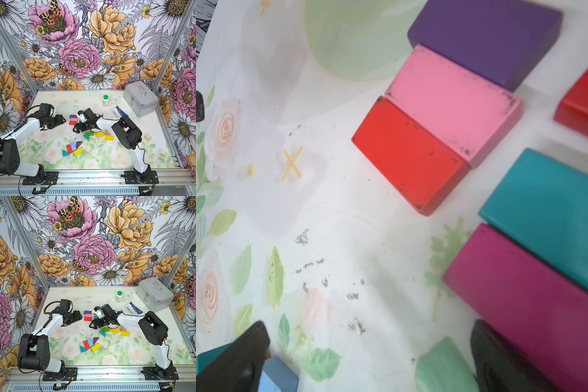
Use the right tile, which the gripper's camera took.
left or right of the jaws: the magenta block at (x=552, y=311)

right

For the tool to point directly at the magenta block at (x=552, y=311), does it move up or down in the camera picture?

up

